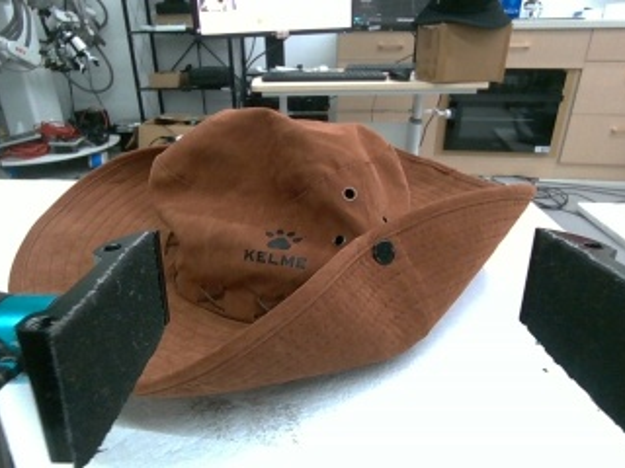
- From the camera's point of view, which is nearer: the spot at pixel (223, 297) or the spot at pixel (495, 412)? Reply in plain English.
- I'd say the spot at pixel (495, 412).
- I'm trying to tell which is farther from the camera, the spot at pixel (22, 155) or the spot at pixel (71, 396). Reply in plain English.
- The spot at pixel (22, 155) lies farther out.
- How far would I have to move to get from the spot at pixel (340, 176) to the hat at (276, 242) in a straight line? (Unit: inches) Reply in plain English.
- My estimate is 1.9 inches.
